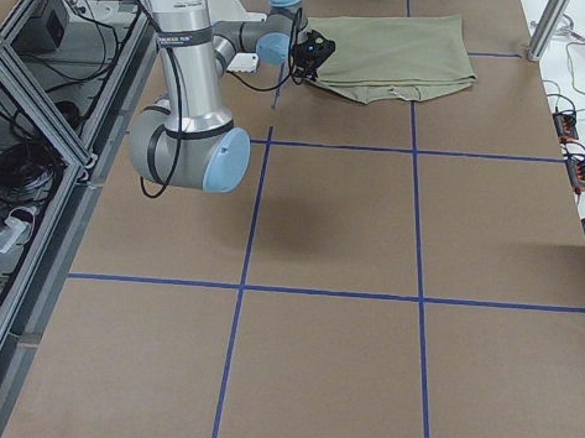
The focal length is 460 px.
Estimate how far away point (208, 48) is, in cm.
72.1
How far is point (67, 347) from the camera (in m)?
0.949
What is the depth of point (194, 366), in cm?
92.6
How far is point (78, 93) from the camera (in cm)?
232.1
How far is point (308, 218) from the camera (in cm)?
111.8
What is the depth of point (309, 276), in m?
1.034
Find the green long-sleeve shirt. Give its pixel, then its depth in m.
(372, 58), 1.430 m
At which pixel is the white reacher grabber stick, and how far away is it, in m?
(564, 30), 1.674 m
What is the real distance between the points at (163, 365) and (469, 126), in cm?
96.1
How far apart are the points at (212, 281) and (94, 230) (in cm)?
32.7
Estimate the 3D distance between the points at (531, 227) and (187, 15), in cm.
90.5
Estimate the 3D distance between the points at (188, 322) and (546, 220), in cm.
86.5
